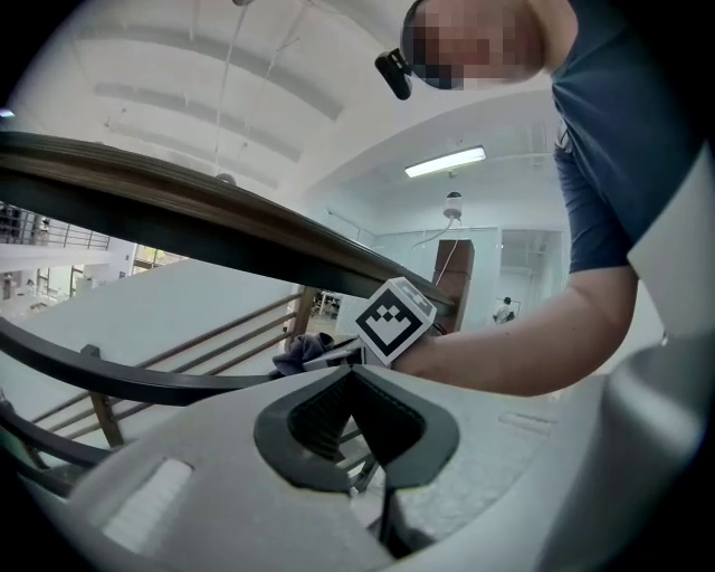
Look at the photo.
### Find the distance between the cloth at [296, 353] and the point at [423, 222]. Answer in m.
Approximately 3.230 m

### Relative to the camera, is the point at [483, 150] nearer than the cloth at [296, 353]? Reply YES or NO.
NO

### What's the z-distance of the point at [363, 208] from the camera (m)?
Approximately 3.536 m

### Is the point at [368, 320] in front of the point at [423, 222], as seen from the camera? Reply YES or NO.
YES

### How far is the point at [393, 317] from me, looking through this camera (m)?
Approximately 0.171 m

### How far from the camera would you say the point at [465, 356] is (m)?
Approximately 0.160 m

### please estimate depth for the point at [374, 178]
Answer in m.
Approximately 3.117 m

